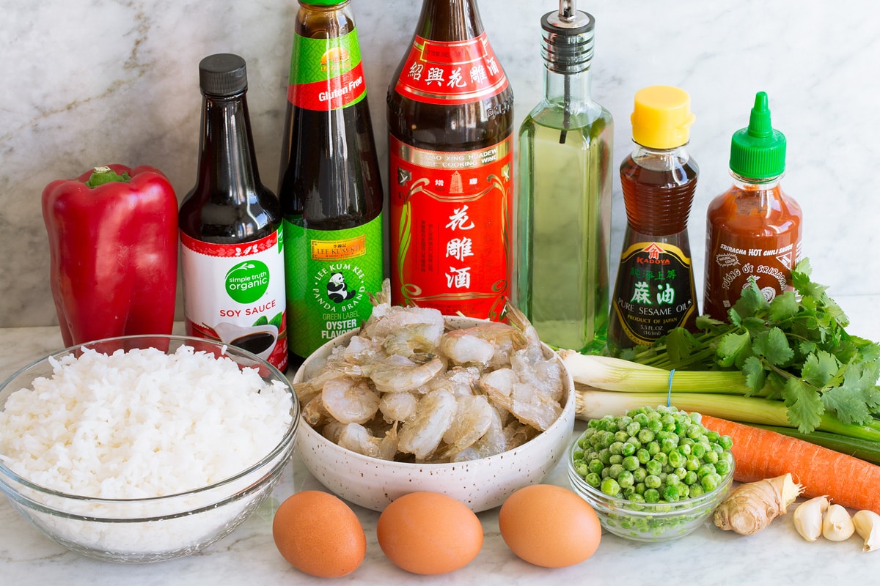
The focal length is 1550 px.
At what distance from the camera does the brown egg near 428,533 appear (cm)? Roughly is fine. about 83cm
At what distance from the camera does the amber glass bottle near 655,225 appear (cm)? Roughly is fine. about 99cm
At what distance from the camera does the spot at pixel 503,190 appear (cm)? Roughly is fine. about 100cm
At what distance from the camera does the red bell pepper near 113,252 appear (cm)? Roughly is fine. about 96cm
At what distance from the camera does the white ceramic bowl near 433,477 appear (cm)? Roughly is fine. about 87cm
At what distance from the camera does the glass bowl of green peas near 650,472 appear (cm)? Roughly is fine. about 86cm
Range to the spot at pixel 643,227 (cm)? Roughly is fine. about 99cm
